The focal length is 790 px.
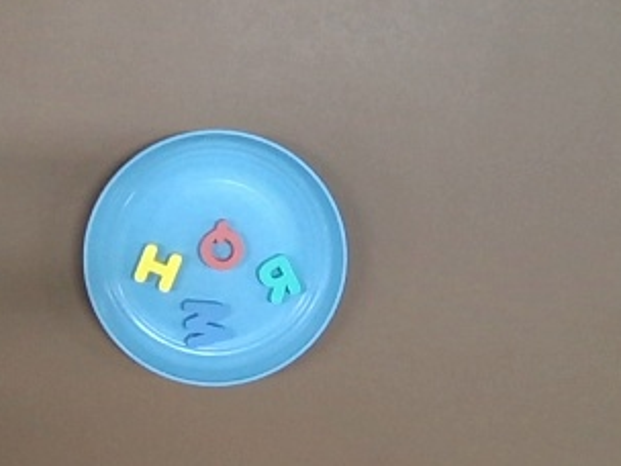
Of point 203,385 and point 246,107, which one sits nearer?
point 246,107

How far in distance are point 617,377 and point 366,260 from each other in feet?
0.755

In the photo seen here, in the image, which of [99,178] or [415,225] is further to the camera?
[415,225]

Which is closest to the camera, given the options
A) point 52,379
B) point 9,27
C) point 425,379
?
point 9,27

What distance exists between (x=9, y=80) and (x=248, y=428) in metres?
0.332

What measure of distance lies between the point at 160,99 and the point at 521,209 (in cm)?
29.1

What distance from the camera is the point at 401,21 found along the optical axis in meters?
0.597

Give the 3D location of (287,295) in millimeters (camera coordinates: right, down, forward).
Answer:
(-20, 48, 619)

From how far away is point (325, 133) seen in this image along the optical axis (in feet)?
1.985

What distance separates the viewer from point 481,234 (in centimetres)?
64.1

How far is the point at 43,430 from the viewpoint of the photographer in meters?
0.618

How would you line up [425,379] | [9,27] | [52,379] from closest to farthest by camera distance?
[9,27] → [52,379] → [425,379]

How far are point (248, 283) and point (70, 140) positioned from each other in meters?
0.175

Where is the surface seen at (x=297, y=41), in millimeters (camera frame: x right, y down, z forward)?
(-11, -142, 587)

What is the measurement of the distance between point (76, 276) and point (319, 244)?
18.9 cm

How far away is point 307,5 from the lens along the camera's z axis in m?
0.583

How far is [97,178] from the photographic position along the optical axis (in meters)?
0.584

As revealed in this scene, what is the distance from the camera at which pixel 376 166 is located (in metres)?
0.616

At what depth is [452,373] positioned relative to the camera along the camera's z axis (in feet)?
2.171

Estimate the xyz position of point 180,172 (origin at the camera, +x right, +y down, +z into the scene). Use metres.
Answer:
(-0.098, -0.046, 0.589)

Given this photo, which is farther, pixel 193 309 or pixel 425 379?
pixel 425 379

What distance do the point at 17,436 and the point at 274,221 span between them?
27.1 centimetres

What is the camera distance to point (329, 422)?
654mm
